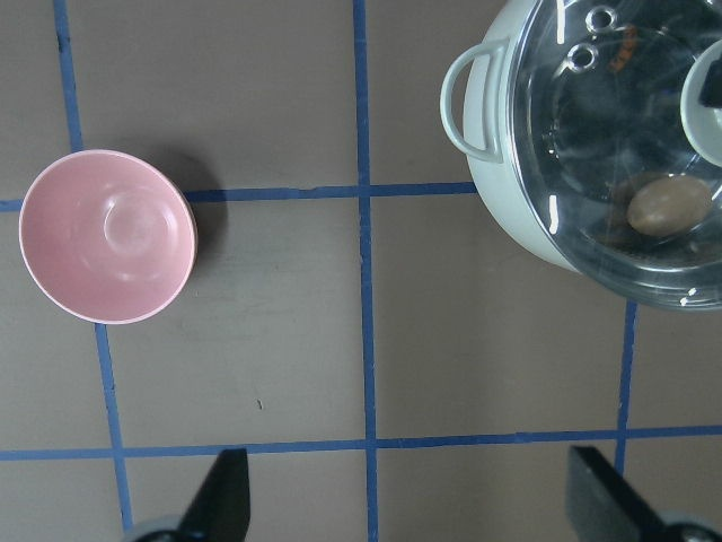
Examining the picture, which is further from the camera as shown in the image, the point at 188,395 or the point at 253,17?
the point at 188,395

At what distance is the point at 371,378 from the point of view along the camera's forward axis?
48.5cm

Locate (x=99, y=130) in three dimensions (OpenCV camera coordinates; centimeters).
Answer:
(-22.4, -11.8, 43.9)

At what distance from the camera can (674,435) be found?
499 millimetres

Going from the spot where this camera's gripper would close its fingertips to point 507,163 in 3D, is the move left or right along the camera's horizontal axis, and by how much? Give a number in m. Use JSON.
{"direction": "right", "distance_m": 0.075}

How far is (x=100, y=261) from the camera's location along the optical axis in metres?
0.446

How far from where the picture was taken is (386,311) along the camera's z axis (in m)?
0.472

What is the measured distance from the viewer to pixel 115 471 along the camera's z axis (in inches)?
19.75

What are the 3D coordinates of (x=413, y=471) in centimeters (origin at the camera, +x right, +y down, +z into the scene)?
(4.6, 19.4, 50.4)

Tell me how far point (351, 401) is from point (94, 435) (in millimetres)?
246

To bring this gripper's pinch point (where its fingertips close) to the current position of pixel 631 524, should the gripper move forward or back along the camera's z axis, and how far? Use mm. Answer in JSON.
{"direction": "back", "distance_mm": 50}

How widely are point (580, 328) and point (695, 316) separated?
106mm

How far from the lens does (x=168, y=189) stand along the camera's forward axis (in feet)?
1.385

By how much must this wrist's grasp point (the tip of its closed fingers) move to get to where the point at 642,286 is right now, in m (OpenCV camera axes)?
(0.165, -0.048, 0.173)

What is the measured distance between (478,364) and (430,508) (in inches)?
6.12

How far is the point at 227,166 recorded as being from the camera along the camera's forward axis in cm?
44.6

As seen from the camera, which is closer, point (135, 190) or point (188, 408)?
point (135, 190)

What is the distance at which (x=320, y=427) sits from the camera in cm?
49.4

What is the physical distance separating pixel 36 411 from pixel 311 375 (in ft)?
0.859

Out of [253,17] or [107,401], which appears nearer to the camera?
[253,17]

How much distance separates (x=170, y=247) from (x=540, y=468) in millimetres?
401

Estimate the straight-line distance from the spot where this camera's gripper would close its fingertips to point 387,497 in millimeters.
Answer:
385

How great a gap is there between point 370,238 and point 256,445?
226 millimetres

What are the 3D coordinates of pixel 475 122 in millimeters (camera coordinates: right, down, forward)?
(74, -100, 353)

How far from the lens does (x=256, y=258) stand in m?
0.462
